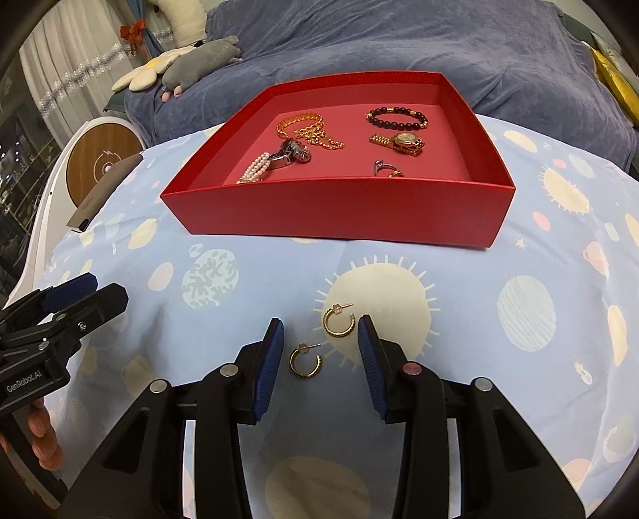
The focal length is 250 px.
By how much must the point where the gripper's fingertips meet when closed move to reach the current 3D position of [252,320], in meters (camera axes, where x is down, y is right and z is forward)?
(0.000, -0.042, 0.011)

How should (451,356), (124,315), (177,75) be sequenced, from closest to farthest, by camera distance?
(451,356), (124,315), (177,75)

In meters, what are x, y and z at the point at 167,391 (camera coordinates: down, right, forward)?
(0.044, -0.051, 0.062)

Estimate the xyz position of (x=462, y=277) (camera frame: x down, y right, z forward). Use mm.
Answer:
(11, 84, 127)

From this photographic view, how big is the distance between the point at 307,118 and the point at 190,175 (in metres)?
0.17

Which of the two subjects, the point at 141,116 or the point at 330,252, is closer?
the point at 330,252

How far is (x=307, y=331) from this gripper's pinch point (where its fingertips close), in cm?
0.8

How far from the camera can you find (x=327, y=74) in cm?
57.2

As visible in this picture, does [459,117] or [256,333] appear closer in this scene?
[256,333]

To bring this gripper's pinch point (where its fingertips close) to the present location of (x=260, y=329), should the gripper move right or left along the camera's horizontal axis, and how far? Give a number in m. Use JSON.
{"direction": "left", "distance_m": 0.035}

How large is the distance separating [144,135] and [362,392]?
1.33m

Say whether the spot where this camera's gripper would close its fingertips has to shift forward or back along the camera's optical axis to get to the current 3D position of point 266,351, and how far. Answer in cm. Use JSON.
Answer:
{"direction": "back", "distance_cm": 3.7}

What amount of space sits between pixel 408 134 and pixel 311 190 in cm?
13.0

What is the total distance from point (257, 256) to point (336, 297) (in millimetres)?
64

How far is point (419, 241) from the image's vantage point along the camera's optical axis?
0.14m

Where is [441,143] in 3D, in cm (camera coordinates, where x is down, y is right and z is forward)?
(-11.2, 11.8, 19.8)

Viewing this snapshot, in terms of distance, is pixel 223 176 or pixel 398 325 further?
pixel 223 176

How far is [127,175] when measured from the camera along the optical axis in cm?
36.0

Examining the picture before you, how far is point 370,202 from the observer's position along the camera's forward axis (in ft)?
0.41

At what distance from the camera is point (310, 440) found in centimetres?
9.6

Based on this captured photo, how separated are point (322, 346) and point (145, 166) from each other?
1.497ft

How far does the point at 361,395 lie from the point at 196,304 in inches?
4.78

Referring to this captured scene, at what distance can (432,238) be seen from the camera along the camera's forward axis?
13.5cm

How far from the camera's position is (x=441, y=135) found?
20.6cm

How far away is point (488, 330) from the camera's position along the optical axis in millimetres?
107

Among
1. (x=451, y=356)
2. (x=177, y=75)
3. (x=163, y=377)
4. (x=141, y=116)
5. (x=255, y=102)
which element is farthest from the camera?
(x=141, y=116)

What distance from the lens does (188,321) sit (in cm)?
14.8
